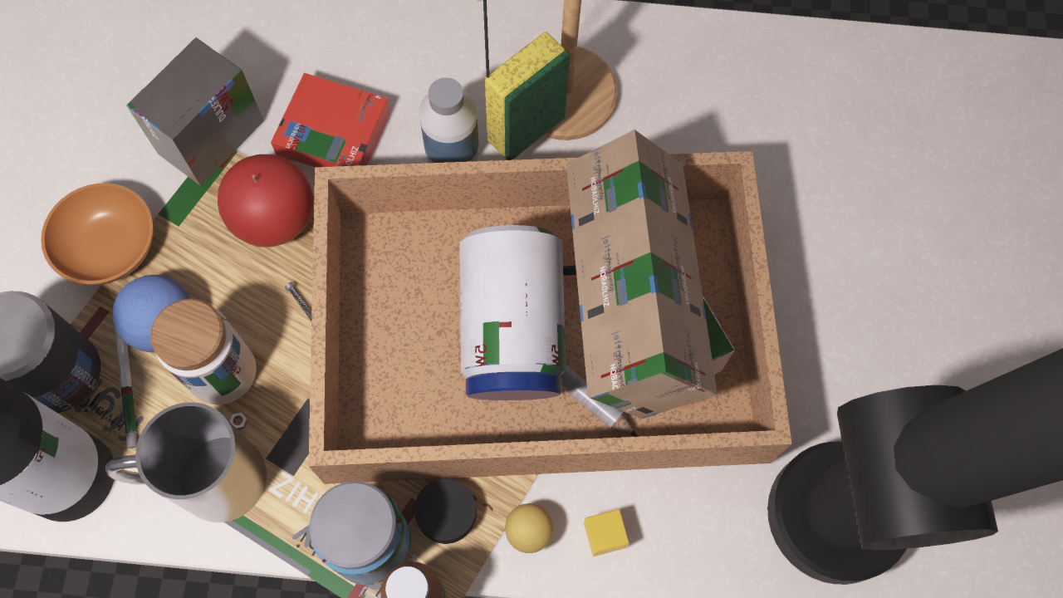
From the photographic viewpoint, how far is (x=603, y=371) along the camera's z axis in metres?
0.811

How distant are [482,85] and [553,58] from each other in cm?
16.3

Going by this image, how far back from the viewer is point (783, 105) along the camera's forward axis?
105.2 centimetres

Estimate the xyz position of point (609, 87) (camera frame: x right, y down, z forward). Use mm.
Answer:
(74, -203, 1039)

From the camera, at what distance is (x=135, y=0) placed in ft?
3.548

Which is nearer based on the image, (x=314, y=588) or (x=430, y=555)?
(x=430, y=555)

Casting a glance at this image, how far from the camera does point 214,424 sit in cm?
88.0

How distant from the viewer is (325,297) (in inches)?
35.18

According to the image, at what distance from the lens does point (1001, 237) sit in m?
1.007

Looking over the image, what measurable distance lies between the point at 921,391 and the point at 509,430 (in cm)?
35.7

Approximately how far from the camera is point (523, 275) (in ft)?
2.803

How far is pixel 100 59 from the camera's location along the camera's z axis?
1.058m

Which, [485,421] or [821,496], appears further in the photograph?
[485,421]

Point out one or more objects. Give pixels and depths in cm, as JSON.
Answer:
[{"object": "bolt", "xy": [298, 298], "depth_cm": 96.5}, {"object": "bowl", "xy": [97, 234], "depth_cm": 98.7}]

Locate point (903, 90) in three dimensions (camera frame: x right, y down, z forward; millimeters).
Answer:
(363, -203, 1059)

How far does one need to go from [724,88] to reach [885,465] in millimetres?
476

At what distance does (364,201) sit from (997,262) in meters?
0.582
